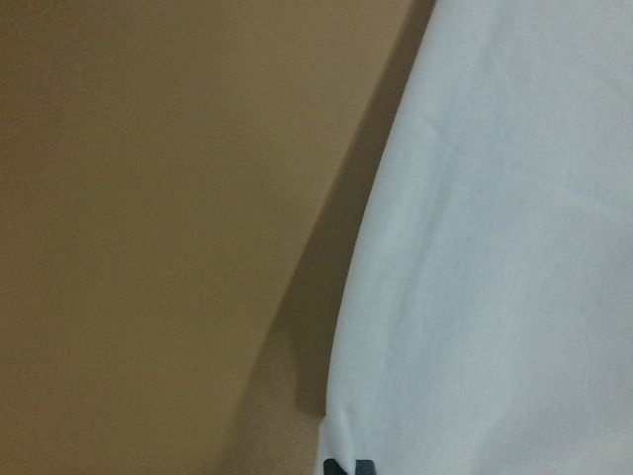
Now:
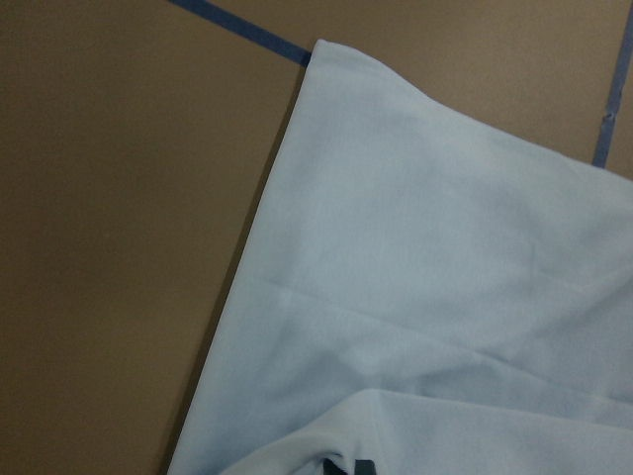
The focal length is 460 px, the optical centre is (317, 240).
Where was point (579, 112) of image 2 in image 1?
out of view
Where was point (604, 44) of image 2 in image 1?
out of view
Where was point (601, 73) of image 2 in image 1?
out of view
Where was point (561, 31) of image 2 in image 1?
out of view
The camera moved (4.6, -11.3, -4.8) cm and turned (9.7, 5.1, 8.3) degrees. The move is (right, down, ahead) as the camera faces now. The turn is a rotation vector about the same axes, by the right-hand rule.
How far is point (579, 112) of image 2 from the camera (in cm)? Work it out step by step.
Same point in image 1: out of view, so can't triangulate
Depth by eye ≈ 30.8 cm
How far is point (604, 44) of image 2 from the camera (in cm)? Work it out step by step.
Same point in image 1: out of view, so can't triangulate
Depth by eye ≈ 32.0 cm
